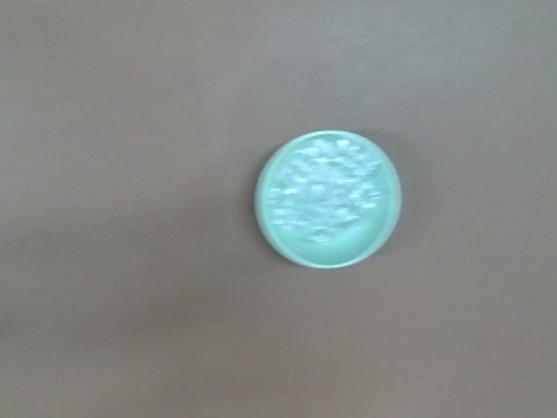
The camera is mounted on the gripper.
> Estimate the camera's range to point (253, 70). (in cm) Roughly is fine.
59
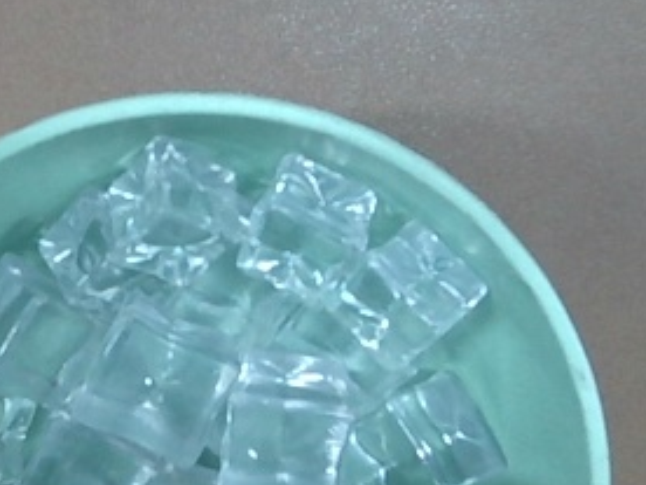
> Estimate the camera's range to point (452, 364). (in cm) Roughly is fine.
17
